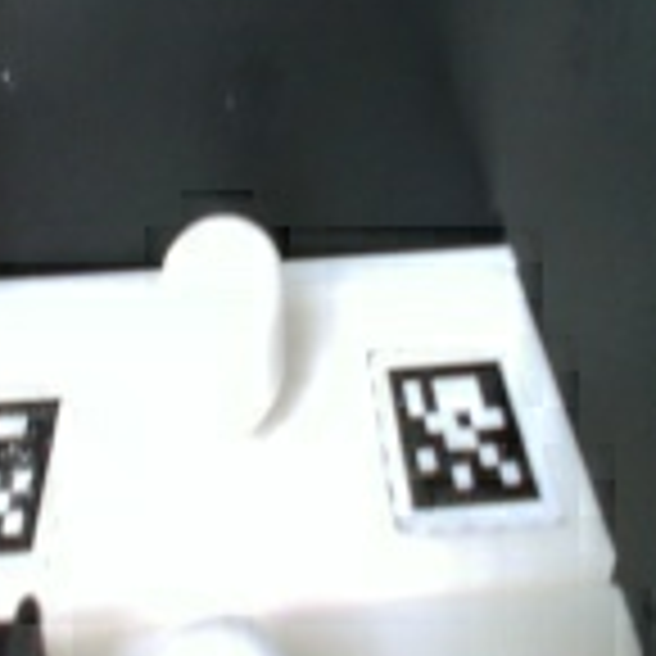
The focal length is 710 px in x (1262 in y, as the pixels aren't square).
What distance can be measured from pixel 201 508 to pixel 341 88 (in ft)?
0.163

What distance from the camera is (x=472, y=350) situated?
13.2 centimetres

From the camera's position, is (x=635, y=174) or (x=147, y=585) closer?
(x=147, y=585)

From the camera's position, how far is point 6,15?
0.119 m

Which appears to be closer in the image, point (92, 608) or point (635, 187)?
point (92, 608)

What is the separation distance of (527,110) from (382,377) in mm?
40

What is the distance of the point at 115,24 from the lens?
0.400 feet

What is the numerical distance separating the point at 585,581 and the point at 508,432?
2.6 centimetres

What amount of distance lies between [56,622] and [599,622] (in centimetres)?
6.8

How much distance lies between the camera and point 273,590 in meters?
0.102

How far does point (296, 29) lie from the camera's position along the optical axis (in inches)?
4.96

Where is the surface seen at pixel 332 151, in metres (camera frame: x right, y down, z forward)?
(0.001, -0.019, 0.135)

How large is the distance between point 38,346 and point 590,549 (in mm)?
96

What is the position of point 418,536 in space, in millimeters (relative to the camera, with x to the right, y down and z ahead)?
(14, 18, 113)

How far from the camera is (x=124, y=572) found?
0.097 m

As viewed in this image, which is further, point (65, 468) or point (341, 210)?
point (341, 210)

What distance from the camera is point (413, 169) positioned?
0.452ft

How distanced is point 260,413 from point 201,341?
1.4 centimetres

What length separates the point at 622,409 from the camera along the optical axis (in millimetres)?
163

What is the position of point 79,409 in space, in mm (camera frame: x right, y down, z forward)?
(-44, 8, 124)

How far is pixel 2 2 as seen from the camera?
118mm

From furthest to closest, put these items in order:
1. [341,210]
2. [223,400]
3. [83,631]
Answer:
[341,210], [223,400], [83,631]

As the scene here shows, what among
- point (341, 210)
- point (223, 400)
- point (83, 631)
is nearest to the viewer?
point (83, 631)
